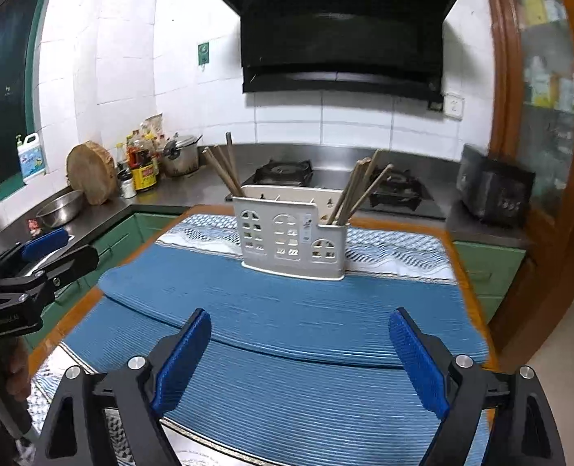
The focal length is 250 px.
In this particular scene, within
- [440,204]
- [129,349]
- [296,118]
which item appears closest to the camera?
[129,349]

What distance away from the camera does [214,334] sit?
12.82 inches

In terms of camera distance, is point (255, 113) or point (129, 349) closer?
point (129, 349)

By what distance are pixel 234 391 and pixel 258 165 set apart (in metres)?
1.112

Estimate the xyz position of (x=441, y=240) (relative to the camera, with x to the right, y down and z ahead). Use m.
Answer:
(0.375, 0.015, 0.530)

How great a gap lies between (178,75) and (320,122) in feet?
2.786

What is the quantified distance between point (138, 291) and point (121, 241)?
63.0 centimetres

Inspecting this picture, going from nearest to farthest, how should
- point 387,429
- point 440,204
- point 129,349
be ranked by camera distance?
point 387,429 → point 129,349 → point 440,204

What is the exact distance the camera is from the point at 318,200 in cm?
42.2

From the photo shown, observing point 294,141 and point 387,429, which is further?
point 294,141

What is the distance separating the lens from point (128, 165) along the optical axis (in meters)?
0.967

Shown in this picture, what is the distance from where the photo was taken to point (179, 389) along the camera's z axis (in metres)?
0.066

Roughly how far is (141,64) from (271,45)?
777 millimetres

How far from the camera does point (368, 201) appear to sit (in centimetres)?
79.8

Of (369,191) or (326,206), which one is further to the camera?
(326,206)

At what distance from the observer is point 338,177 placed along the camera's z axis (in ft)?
3.407

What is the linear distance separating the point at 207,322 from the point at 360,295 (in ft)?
1.091

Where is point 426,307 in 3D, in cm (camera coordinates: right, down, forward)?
(22.3, 11.8, 34.6)

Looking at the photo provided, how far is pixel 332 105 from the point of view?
3.376 ft

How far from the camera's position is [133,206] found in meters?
0.908

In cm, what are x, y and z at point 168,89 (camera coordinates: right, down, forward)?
(-68.7, -82.5, 115.5)

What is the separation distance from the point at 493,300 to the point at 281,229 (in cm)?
87.3

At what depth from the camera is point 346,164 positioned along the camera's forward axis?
1122mm
